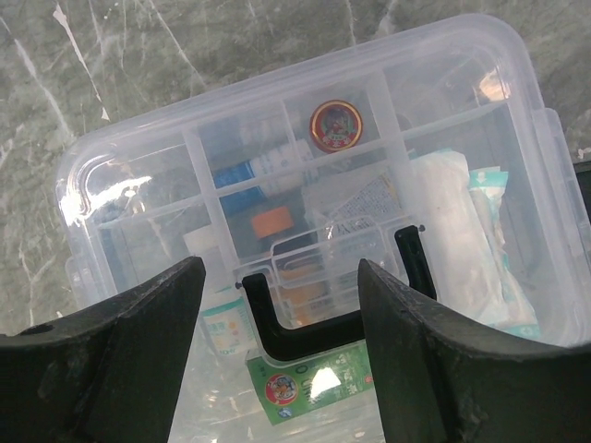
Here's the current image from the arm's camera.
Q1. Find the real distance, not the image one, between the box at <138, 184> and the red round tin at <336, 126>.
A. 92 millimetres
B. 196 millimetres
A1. A

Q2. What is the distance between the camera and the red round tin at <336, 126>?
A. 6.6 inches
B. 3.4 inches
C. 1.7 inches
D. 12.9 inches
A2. A

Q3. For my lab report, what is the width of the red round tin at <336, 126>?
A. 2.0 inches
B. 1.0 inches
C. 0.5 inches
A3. B

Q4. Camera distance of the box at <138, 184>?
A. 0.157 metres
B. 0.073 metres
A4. A

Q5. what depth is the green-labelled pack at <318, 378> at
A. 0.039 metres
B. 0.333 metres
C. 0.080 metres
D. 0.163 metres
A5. D

